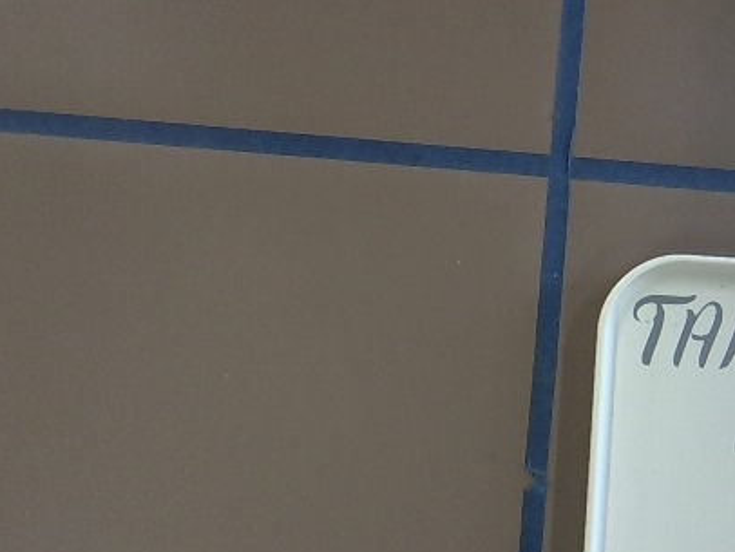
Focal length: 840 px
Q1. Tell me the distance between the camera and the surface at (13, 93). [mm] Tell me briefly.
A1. The surface at (13, 93) sits about 368 mm away.

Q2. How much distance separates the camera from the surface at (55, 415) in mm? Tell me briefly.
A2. Approximately 368 mm.

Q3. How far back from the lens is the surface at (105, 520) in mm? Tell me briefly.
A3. About 368 mm.

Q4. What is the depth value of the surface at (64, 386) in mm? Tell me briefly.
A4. I'd say 368 mm.

